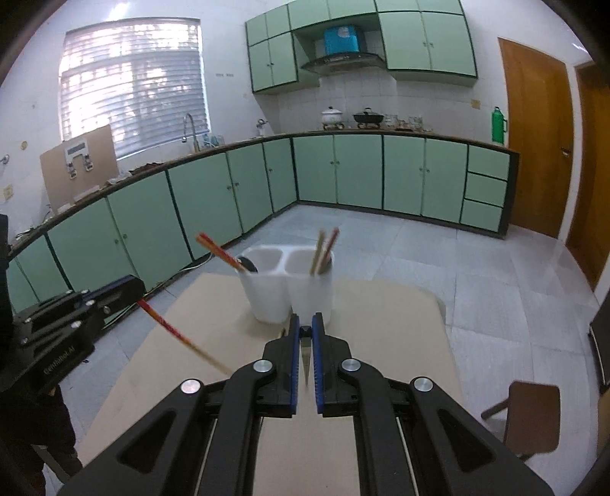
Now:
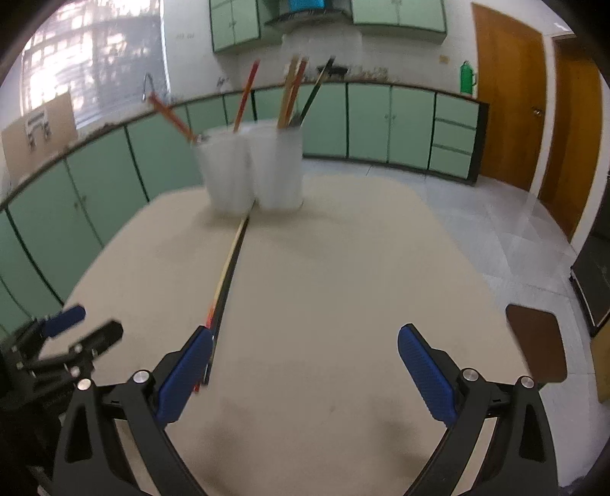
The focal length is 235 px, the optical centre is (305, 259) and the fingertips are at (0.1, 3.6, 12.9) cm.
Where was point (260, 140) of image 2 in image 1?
[296, 280]
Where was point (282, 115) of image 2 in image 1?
[316, 263]
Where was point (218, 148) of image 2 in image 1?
[259, 279]
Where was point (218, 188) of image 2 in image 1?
[259, 304]
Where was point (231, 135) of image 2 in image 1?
[271, 271]
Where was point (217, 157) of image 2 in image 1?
[258, 284]
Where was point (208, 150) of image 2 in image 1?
[251, 277]
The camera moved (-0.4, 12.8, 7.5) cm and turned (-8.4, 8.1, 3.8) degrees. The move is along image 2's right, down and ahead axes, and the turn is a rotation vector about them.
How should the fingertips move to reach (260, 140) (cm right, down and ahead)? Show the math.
Match in image 1: (296, 280)
Lens distortion: too large to triangulate
Estimated depth ≈ 25.5 cm
Right of the camera ≈ -5.5 cm
Down from the camera ≈ -14.5 cm
From the fingertips = (right, down, depth) − fingertips = (-5.5, -14.5, 25.5) − (0.1, 3.6, 12.9) = (-5.6, -18.1, 12.6) cm
Between the fingers? no
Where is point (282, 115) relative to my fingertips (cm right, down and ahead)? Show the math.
Match in image 1: (316, 263)
Lens distortion: too large to triangulate
Estimated depth ≈ 22.8 cm
Right of the camera ≈ -2.6 cm
Down from the camera ≈ -16.3 cm
From the fingertips = (right, down, depth) − fingertips = (-2.6, -16.3, 22.8) − (0.1, 3.6, 12.9) = (-2.7, -19.9, 9.9) cm
Between the fingers? no
